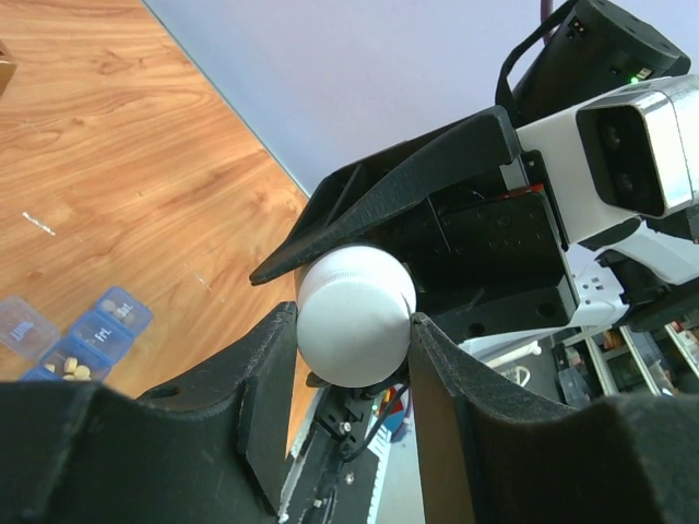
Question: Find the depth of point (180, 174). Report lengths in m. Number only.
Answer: 0.488

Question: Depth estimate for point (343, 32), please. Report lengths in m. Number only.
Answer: 0.646

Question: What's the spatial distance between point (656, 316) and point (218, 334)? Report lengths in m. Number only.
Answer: 0.457

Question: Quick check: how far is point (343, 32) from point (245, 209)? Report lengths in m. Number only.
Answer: 0.324

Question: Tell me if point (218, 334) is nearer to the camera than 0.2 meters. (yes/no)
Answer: No.

